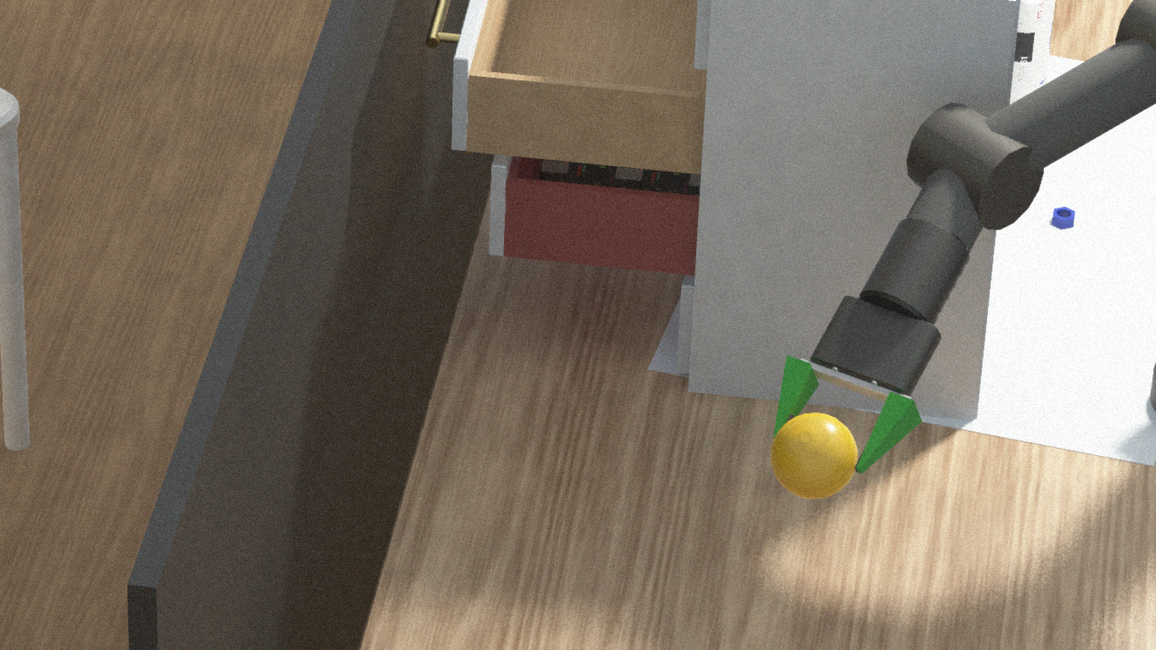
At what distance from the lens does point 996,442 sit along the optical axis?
3.980 metres

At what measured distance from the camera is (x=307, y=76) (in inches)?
147.24

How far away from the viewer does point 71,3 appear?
20.470ft

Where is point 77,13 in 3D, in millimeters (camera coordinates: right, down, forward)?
(-645, -402, 6221)

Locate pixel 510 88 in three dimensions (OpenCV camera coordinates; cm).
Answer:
(-5.4, -19.1, 388.4)

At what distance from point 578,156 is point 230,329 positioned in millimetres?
530

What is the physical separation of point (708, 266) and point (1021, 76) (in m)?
0.516

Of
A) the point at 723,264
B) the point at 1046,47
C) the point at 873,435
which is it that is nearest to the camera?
the point at 873,435

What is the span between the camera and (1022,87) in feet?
14.235

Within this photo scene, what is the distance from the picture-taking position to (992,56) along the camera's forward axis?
3793 millimetres

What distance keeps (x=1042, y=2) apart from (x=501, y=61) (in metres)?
0.547

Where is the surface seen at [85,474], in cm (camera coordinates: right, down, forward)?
(-55.5, 16.8, 544.2)

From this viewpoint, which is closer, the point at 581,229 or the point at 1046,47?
the point at 581,229

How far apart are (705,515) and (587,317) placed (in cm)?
28.3

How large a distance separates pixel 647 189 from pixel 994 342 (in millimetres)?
325

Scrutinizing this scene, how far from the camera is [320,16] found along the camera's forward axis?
6.234m

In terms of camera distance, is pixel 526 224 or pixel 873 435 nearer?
pixel 873 435

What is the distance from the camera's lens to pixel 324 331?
385.4cm

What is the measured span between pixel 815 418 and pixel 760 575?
22.1cm

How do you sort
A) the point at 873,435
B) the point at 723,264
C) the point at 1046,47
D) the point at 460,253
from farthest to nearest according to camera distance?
the point at 460,253
the point at 1046,47
the point at 723,264
the point at 873,435

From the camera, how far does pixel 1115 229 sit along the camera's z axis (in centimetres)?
423.4

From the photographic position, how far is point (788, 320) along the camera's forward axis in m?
3.966
